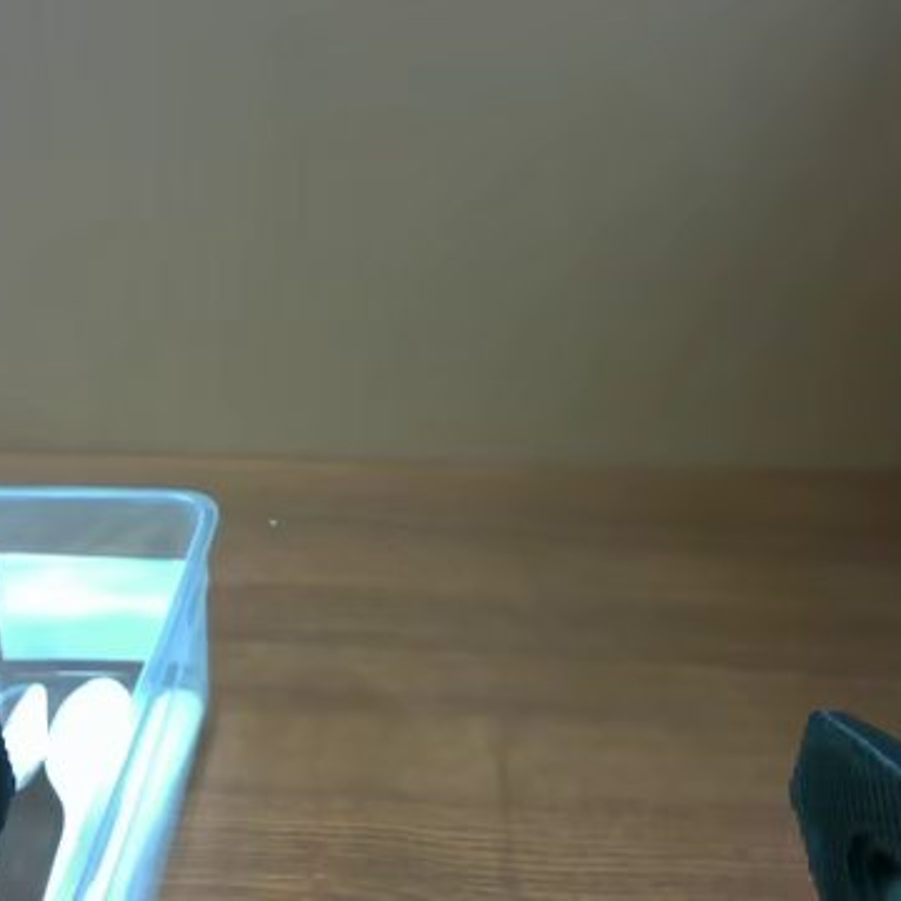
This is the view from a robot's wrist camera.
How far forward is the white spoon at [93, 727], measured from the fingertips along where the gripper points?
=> 0.192 m
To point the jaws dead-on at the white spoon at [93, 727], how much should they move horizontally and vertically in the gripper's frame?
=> 0.133 m to the left, 0.181 m down
